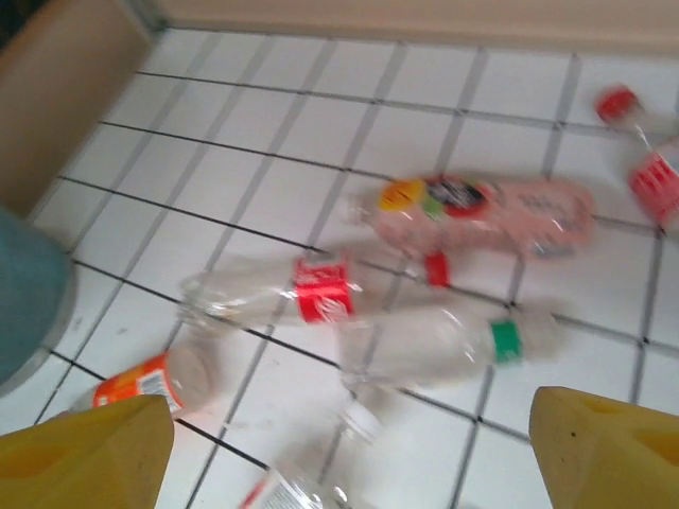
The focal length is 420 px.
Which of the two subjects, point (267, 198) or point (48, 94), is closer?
point (267, 198)

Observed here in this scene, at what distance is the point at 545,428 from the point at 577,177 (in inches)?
14.69

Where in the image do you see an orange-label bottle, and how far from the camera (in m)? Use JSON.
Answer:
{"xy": [138, 384], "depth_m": 0.343}

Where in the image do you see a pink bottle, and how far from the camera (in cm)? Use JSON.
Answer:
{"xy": [483, 208], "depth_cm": 33.9}

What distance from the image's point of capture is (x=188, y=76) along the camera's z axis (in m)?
0.608

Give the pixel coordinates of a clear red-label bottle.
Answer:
(286, 293)

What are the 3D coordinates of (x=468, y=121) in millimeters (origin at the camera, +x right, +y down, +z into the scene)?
(139, -149, 451)

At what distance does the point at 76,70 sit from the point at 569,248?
721 mm

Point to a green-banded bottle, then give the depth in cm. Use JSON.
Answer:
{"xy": [446, 341], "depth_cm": 33.0}

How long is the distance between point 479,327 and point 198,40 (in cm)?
60.0

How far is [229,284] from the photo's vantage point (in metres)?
0.431

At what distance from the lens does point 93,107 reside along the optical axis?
67.6 centimetres

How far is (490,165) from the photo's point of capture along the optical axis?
421mm

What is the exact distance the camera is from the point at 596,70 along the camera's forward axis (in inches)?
17.24

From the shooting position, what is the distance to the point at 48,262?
1.507 feet

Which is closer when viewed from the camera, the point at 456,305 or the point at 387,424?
the point at 387,424

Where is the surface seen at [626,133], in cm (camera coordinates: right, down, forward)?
(27.6, -12.1, 39.9)

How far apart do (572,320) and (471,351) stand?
0.326ft

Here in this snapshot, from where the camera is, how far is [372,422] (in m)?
0.308

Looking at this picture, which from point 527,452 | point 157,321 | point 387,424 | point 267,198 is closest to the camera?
point 527,452

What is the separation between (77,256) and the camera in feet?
1.672

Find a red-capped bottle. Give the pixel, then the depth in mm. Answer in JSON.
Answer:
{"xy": [649, 159], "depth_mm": 328}
